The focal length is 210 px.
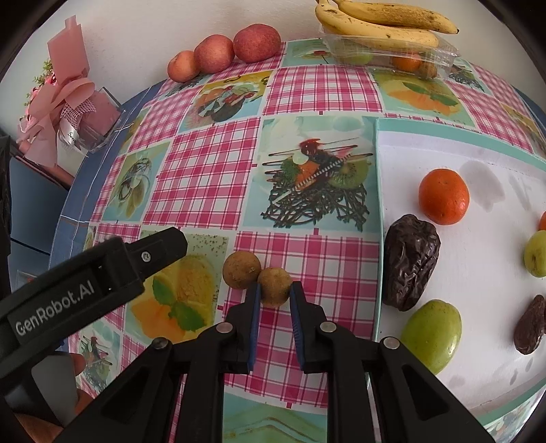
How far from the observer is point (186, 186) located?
19.7 cm

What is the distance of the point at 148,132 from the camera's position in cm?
26.3

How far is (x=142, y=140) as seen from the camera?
0.263m

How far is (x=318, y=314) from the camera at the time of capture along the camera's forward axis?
0.088 metres

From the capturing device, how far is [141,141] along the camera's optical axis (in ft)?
0.862

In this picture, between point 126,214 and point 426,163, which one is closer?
point 426,163

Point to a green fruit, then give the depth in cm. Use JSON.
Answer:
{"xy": [432, 336], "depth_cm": 7.3}

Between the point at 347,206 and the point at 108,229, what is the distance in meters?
0.291

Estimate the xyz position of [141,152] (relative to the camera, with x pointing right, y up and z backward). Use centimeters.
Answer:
(-19.6, 12.3, -25.2)

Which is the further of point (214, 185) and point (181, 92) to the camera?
point (181, 92)

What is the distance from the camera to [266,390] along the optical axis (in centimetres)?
11.9

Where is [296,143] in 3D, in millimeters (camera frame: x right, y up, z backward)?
(22, 80, -173)

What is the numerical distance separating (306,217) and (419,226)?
8.0 centimetres

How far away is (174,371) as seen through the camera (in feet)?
0.202

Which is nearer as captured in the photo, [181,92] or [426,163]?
[426,163]

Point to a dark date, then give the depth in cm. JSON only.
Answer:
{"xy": [411, 261], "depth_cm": 9.4}

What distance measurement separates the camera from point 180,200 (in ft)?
0.636

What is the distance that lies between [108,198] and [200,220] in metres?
0.208

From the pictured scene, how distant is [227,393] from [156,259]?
117 mm

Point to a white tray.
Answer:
(478,273)
